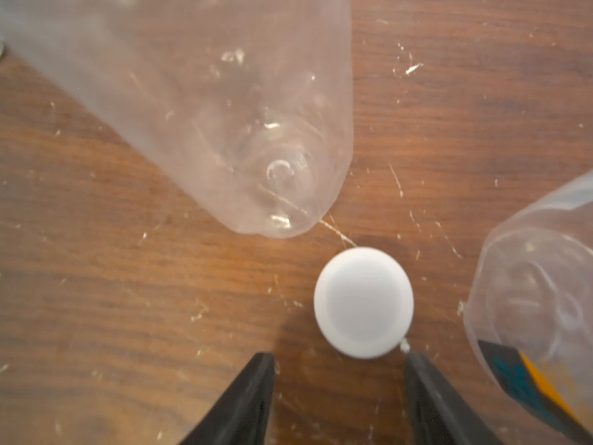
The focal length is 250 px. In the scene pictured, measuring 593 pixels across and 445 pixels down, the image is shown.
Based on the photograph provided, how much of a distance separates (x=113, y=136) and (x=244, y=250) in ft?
0.335

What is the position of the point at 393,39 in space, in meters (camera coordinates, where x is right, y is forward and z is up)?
(0.061, 0.149, 0.106)

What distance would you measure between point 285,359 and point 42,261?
0.415ft

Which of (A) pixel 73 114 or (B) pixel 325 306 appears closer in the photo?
(B) pixel 325 306

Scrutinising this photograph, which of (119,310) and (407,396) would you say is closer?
(407,396)

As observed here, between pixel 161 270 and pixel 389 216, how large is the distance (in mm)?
110

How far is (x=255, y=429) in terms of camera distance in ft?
0.267

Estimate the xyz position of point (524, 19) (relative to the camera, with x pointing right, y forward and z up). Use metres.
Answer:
(0.141, 0.138, 0.118)

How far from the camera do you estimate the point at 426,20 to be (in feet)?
0.490

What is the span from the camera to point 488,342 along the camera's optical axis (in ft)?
0.292

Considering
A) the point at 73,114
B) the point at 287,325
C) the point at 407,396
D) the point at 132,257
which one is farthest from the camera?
the point at 73,114

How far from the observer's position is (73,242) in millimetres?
138

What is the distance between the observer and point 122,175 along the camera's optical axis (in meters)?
0.146

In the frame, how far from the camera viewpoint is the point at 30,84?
17.7 cm

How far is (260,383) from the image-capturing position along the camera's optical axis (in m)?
0.082

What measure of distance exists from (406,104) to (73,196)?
0.602 ft

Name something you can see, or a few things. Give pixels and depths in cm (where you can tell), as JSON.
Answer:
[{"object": "slim bottle", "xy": [576, 292]}, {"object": "loose white cap", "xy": [363, 302], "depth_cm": 10.1}, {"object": "round bottle", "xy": [229, 115]}]

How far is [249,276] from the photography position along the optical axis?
0.118 m
